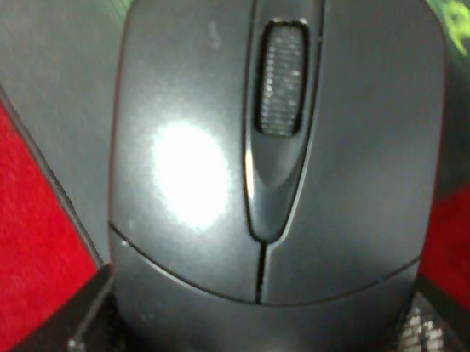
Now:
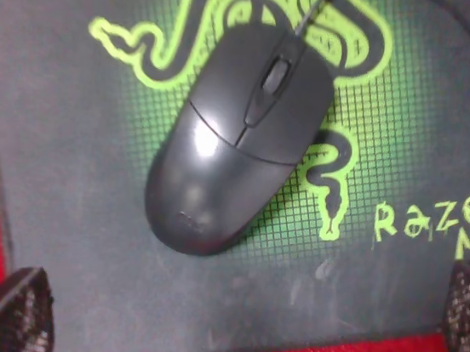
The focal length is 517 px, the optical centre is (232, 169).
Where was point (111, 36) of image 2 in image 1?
out of view
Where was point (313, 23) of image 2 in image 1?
out of view
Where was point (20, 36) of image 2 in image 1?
out of view
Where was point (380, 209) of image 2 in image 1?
[454, 15]
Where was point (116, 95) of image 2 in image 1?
[106, 5]
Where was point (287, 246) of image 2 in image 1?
hidden
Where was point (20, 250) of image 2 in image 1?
[83, 202]
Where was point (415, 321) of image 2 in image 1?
out of view
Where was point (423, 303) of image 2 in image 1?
out of view
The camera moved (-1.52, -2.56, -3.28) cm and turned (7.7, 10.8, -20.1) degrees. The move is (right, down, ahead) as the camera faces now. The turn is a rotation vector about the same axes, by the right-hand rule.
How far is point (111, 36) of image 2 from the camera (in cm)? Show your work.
Match in image 1: out of view, so can't triangulate
Depth ≈ 24.3 cm
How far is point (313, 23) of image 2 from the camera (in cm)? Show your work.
Match in image 1: out of view, so can't triangulate
Depth ≈ 24.7 cm
